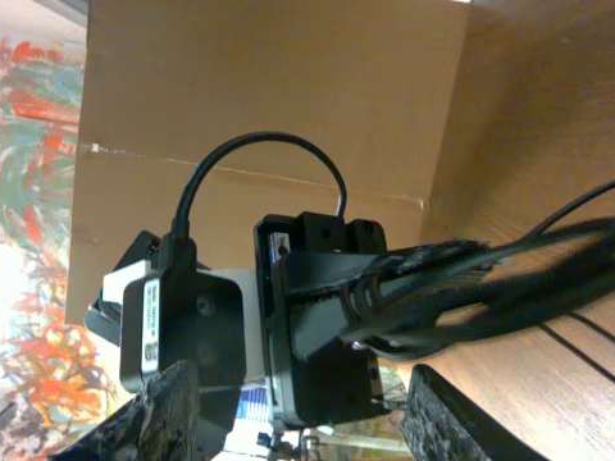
What's the z-distance of pixel <285, 188> from the camera? (in mm) Tell me briefly.
=> Maybe 884 mm.
Quick sanity check: pixel <24, 318> more than 2000 mm out from the camera? (Y/N)
=> Y
Distance of pixel <542, 42> from the lens? (in mm) Tell me briefly.
=> Around 548 mm.
